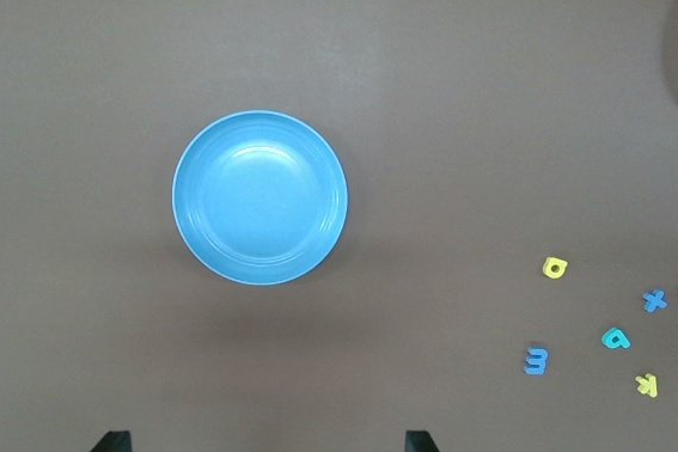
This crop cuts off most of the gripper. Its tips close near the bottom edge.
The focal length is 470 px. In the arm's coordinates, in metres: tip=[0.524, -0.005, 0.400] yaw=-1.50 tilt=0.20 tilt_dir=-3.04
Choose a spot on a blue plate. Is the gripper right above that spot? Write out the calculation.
Blue plate: pixel (260, 182)
Spot straight below the gripper: (287, 223)
Offset right in the picture: about -0.030 m
Offset up in the picture: about 0.049 m
Picture right, in the arm's axes = (cos(yaw), sin(yaw)) = (cos(-1.50), sin(-1.50)) = (0.071, -0.997)
Picture up, in the arm's axes = (-sin(yaw), cos(yaw)) = (0.997, 0.071)
Move = offset right * picture right + offset up * picture up = -0.030 * (0.071, -0.997) + 0.049 * (0.997, 0.071) = (0.047, 0.033) m
Target = tip + move = (0.524, -0.005) + (0.047, 0.033) = (0.571, 0.028) m
Distance to move = sqrt(0.047^2 + 0.033^2) = 0.057 m
Lined up (within 0.02 m)? 0.057 >= 0.02, so no
